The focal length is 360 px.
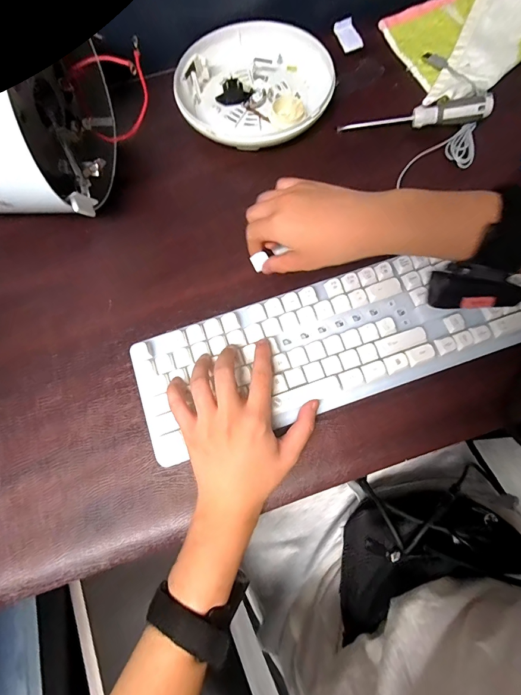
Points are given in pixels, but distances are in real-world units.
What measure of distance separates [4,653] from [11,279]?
40.4cm

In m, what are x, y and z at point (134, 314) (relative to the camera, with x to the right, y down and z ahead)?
(-0.141, -0.037, 0.399)

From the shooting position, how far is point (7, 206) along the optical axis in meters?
0.358

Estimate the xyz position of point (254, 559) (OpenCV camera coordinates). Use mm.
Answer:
(-8, 299, 505)

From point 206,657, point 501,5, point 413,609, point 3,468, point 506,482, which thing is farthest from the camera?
point 506,482

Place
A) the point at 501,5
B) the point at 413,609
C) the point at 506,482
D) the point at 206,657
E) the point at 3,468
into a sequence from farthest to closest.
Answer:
the point at 506,482 > the point at 501,5 > the point at 3,468 > the point at 413,609 > the point at 206,657

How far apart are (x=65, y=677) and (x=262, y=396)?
43.5cm

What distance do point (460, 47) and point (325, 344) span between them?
477 mm

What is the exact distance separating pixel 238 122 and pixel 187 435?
1.319 ft

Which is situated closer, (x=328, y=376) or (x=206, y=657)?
(x=206, y=657)

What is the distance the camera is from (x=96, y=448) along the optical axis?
353 mm

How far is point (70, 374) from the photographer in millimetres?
380

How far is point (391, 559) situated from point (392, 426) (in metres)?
0.145

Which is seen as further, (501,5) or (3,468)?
(501,5)

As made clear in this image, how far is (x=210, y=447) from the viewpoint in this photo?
30.2 cm

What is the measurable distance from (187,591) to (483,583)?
0.265 m

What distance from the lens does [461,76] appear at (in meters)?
0.469

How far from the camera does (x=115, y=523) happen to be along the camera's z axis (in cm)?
33.0

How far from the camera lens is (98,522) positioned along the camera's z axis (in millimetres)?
332

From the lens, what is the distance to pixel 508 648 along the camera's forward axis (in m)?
0.253

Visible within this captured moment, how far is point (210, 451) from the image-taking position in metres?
0.302

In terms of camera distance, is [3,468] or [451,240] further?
[3,468]

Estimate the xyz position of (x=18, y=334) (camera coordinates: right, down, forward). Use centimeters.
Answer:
(-26.4, -1.5, 39.0)
